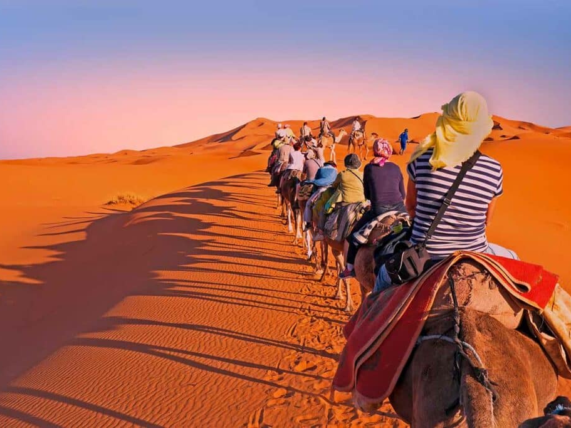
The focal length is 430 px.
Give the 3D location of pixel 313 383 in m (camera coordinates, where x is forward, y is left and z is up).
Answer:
(5.91, -0.38, -2.33)

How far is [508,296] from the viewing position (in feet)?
9.01

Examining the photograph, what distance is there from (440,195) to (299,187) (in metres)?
8.65

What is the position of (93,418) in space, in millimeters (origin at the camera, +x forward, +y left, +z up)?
(5601, 2474, -2638)

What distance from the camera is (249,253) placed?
1267cm

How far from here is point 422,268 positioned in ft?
9.69

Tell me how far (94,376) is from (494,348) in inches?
246

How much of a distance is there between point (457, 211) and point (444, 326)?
3.37 ft

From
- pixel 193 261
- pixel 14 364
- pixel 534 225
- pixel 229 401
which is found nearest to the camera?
pixel 229 401

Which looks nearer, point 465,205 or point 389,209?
point 465,205

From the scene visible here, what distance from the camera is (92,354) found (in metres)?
7.45

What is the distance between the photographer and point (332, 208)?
314 inches

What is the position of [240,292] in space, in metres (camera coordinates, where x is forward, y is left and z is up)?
(9.67, 0.99, -1.77)

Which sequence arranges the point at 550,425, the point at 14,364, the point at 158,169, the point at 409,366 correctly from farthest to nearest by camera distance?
the point at 158,169 > the point at 14,364 > the point at 409,366 > the point at 550,425

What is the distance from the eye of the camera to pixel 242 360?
674 cm

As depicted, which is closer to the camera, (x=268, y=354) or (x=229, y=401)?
(x=229, y=401)

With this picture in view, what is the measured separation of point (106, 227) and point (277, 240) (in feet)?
37.5

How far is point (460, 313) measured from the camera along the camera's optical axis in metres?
2.49

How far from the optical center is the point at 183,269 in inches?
467

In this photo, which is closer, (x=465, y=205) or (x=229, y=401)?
(x=465, y=205)

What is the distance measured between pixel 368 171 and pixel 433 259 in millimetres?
3173

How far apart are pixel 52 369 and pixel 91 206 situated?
1034 inches

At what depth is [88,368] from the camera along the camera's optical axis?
6.96 metres
